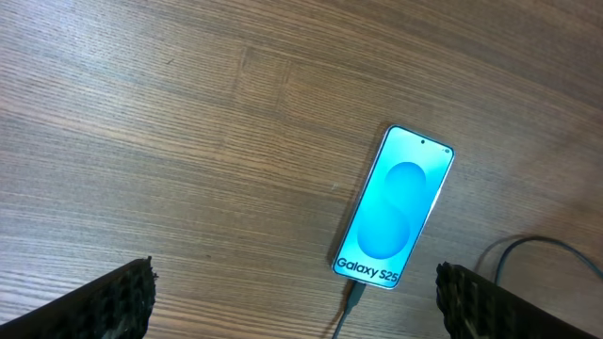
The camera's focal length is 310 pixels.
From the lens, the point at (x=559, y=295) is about 34.5 centimeters away.
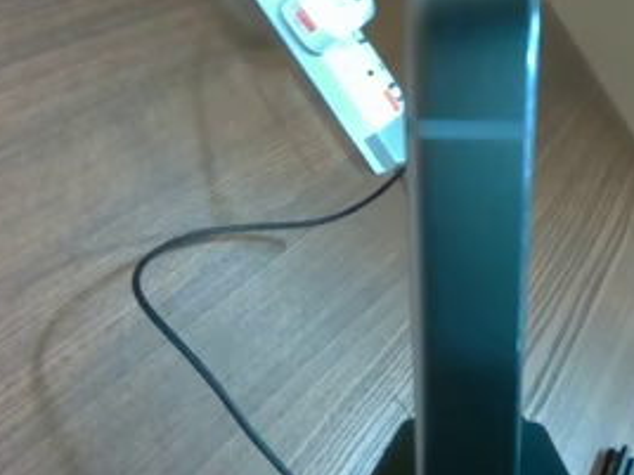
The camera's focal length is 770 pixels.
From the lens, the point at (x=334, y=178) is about 56.7 centimeters away.
